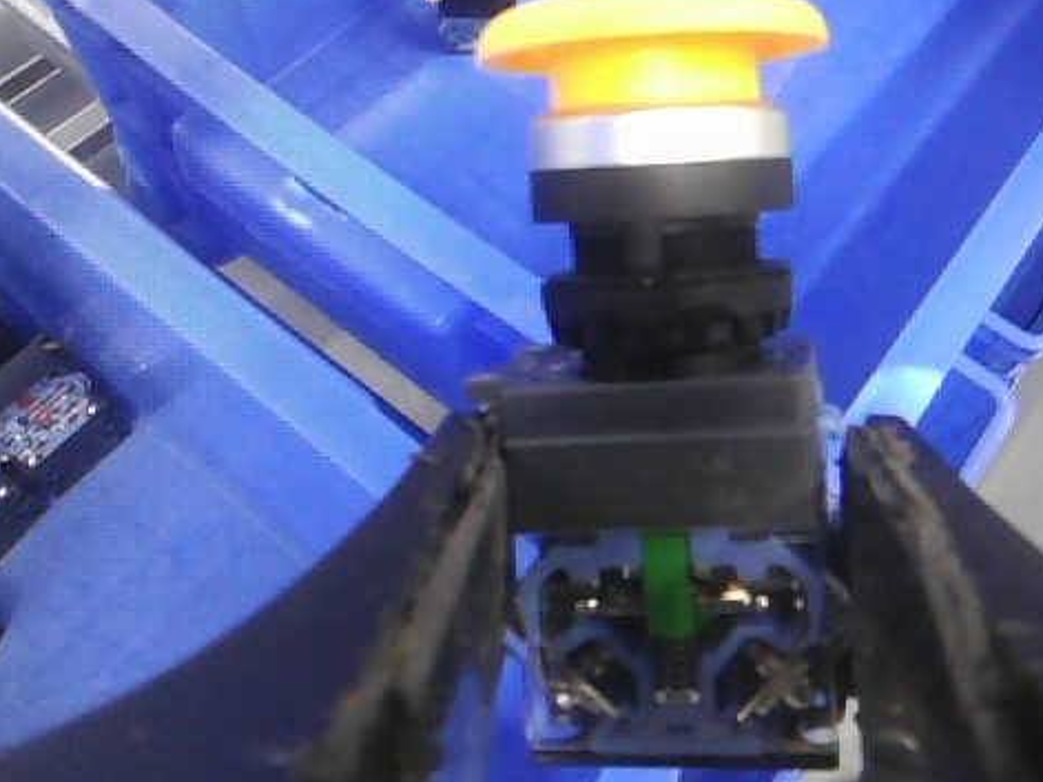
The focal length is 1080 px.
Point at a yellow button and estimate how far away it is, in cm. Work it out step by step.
Position in the image: (649, 43)
Opposite edges: (479, 57), (826, 35)
Size in pixels = √((826 - 479)² + (57 - 35)²) = 348 px
True size ≈ 3.7 cm
Depth = focal length × true size / size in pixels = 1080 × 3.7 / 348 = 11.5 cm
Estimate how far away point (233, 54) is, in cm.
46.1
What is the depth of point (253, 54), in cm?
47.1
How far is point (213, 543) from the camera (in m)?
0.388
